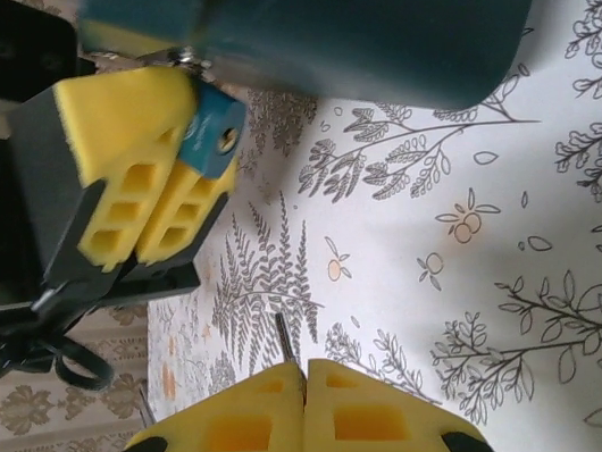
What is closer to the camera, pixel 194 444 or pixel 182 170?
pixel 194 444

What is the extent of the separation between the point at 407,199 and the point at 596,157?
5.3 centimetres

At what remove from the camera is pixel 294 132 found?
0.196 metres

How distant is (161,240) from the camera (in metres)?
0.158

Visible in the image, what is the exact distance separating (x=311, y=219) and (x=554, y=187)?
0.104 metres

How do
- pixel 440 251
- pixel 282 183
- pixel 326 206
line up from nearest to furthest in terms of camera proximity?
1. pixel 440 251
2. pixel 326 206
3. pixel 282 183

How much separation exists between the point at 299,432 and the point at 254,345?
7.00 inches

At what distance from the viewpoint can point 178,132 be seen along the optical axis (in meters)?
0.126

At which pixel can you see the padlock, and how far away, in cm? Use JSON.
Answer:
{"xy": [208, 137], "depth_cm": 12.4}

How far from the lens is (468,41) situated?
0.081m

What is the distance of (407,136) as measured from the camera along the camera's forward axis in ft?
0.419

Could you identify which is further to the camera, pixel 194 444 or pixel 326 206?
pixel 326 206

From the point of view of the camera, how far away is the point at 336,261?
0.162m

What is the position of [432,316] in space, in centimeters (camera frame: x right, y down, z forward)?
(3.5, 2.4, 11.9)

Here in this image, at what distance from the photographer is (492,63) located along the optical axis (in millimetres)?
85

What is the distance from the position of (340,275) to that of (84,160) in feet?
0.298

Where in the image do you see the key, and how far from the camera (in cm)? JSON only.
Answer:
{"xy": [285, 340], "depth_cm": 19.5}

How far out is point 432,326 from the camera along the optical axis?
11.9 centimetres

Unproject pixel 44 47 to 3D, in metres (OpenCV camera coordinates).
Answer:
(-0.106, -0.074, 0.180)

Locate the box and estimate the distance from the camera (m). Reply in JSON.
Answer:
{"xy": [362, 10], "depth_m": 0.072}
